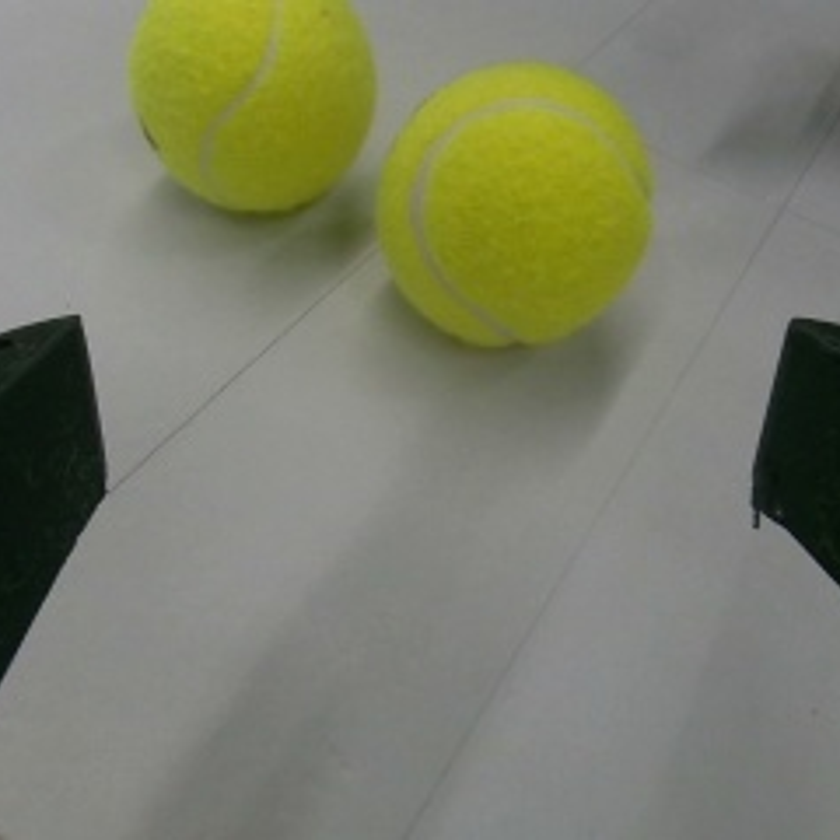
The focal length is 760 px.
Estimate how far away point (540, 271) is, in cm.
16.3
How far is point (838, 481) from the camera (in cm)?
6.8
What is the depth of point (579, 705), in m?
0.15
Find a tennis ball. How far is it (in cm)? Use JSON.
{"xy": [519, 180], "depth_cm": 15.7}
